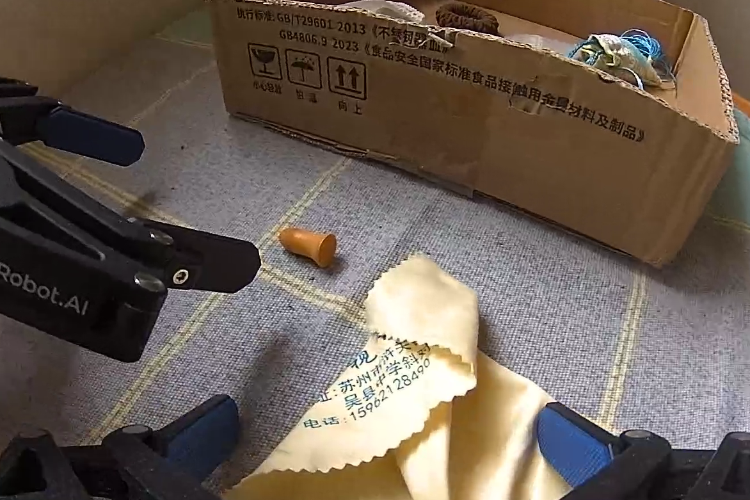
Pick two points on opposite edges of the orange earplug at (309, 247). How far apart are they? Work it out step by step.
Physical size ≈ 2.4 cm
Edges: (279, 242), (336, 253)
Size in the image = √((336 − 279)² + (253 − 242)²) = 58 px
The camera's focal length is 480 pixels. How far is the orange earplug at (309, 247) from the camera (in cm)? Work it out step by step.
Distance from the camera = focal length × physical size ÷ size in the image = 480 × 2.4 ÷ 58 = 19.9 cm
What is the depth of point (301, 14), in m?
0.178
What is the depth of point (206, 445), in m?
0.111
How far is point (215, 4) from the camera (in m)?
0.192
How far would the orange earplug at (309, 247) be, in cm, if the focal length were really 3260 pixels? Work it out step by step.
Distance from the camera = focal length × physical size ÷ size in the image = 3260 × 2.4 ÷ 58 = 134.9 cm
